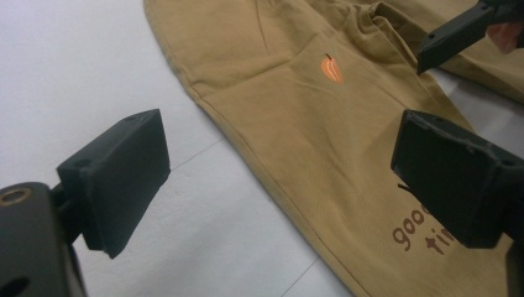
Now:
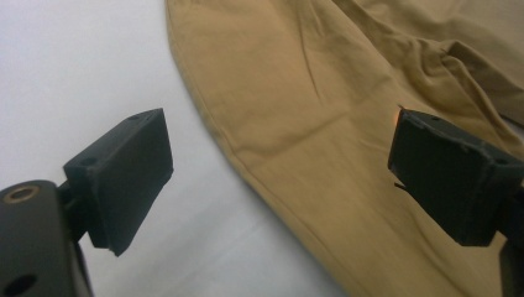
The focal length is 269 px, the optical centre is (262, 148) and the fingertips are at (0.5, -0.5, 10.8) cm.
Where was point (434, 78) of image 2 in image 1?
[367, 34]
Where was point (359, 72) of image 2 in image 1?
[298, 29]
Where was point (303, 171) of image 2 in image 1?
[249, 99]
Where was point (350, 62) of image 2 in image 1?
[292, 23]
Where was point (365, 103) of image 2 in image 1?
[302, 52]
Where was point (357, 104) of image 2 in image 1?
[296, 54]
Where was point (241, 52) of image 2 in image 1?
[203, 14]
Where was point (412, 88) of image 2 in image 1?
[351, 45]
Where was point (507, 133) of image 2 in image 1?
[423, 73]
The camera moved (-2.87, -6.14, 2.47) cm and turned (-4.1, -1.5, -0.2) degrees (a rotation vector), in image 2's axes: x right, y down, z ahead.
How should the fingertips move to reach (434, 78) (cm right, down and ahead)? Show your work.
In image 1: (367, 34)
Lens distortion: small
Corrected for the turn = (367, 34) rotated by (4.1, 1.5, 0.2) degrees = (379, 10)
Parallax in y = 10 - 78 = -68 px
Pixels from centre = 10 - 148 = -138 px
Depth = (focal length * move down - pixels from centre * move ahead) / parallax = (269 * (-6.14) - (-138) * 2.47) / (-68) = (-1651.66 - (-340.86)) / (-68) = -1310.8 / (-68) = 19.3 cm
Right of the camera ~ 12.5 cm
Down from the camera ~ -5.1 cm
From the fingertips = (right, down, depth) - fingertips = (12.5, -5.1, 19.3) - (0.5, -0.5, 10.8) = (12.0, -4.6, 8.5) cm
Is that point where the fingertips would close? no
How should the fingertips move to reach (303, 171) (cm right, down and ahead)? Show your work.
In image 1: (249, 99)
Lens distortion: small
Corrected for the turn = (249, 99) rotated by (4.1, 1.5, 0.2) degrees = (256, 79)
Parallax in y = 79 - 171 = -92 px
Pixels from centre = 79 - 148 = -69 px
Depth = (focal length * move down - pixels from centre * move ahead) / parallax = (269 * (-6.14) - (-69) * 2.47) / (-92) = (-1651.66 - (-170.43)) / (-92) = -1481.23 / (-92) = 16.1 cm
Right of the camera = (x - centre x) * depth / focal length = (303 - 262) * 16.1 / 269 = 2.5 cm
Down from the camera = (y - centre y) * depth / focal length = (171 - 148) * 16.1 / 269 = 1.4 cm
From the fingertips = (right, down, depth) - fingertips = (2.5, 1.4, 16.1) - (0.5, -0.5, 10.8) = (2.0, 1.9, 5.3) cm
Is that point where the fingertips would close? no
